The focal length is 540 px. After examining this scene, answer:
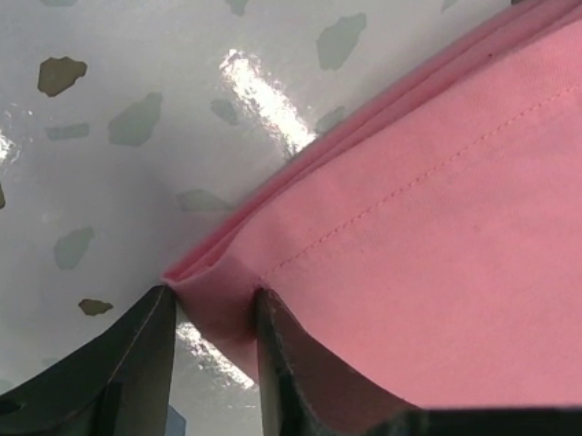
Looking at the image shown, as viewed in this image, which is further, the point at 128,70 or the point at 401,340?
the point at 401,340

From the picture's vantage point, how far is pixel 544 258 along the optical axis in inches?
7.03

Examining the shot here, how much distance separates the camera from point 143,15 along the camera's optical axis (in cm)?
12.7

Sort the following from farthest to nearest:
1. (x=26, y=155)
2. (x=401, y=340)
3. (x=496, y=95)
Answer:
(x=401, y=340)
(x=496, y=95)
(x=26, y=155)

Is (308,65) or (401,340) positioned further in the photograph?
(401,340)

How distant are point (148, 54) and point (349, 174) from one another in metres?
0.061

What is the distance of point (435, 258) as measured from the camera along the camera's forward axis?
0.550 ft

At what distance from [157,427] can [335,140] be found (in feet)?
0.277

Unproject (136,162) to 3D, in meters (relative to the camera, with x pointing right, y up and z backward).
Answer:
(-0.040, 0.014, -0.136)

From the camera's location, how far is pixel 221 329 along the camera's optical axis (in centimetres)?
15.4

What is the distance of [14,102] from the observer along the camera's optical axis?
4.90 inches

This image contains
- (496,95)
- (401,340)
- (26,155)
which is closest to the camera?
(26,155)

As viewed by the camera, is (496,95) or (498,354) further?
(498,354)

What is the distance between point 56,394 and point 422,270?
11.9 cm

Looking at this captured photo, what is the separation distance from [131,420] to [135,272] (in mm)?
65

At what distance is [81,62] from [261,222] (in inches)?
2.40

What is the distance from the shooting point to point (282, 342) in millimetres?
102

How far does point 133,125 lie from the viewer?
0.133 meters

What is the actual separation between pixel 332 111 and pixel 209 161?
0.036 m

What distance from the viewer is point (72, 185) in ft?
0.438

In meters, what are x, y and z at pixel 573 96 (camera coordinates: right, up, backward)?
(0.079, 0.034, -0.157)

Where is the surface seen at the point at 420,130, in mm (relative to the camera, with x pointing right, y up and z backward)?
(35, 24, -148)

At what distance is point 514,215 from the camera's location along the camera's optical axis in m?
0.169
